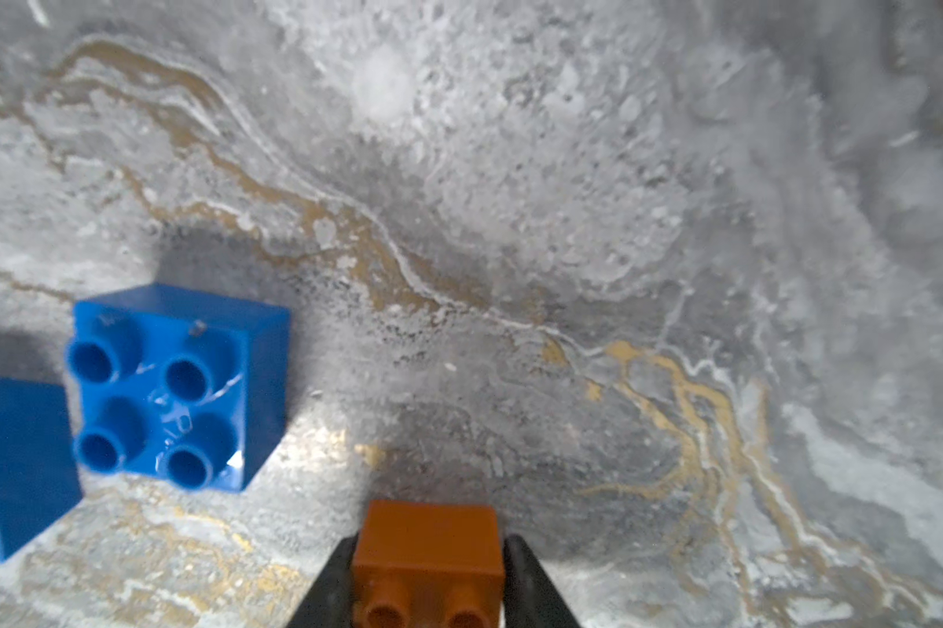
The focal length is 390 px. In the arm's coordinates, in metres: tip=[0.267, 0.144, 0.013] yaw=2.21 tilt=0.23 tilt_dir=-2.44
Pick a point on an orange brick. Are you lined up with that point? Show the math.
Orange brick: pixel (426, 562)
Where the gripper would land: (438, 561)
Error right in the image ≈ -0.002 m
Error up in the image ≈ 0.010 m
Image right, in the arm's axes = (cos(yaw), sin(yaw)) = (cos(2.21), sin(2.21)) = (-0.597, 0.803)
Image up, in the arm's axes = (-sin(yaw), cos(yaw)) = (-0.803, -0.597)
Move = error right × image right + error up × image up = -0.002 × (-0.597, 0.803) + 0.010 × (-0.803, -0.597) = (-0.007, -0.008) m
New position = tip + move = (0.267, 0.144) + (-0.007, -0.008) = (0.260, 0.136) m
Distance to move = √((-0.007)² + (-0.008)²) = 0.011 m
Lined up (within 0.02 m)? 0.011 < 0.02, so yes
